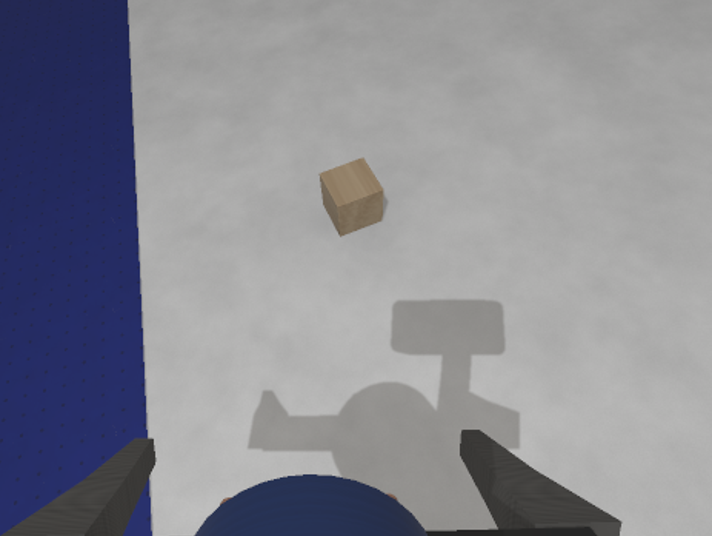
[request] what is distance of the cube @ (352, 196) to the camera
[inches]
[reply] 12.8 in
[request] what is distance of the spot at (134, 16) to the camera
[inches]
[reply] 20.9 in
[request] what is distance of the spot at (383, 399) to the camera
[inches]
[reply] 11.1 in
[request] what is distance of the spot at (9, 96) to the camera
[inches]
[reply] 61.4 in
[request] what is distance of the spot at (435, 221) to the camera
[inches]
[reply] 14.0 in
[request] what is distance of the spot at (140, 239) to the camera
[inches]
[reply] 13.9 in
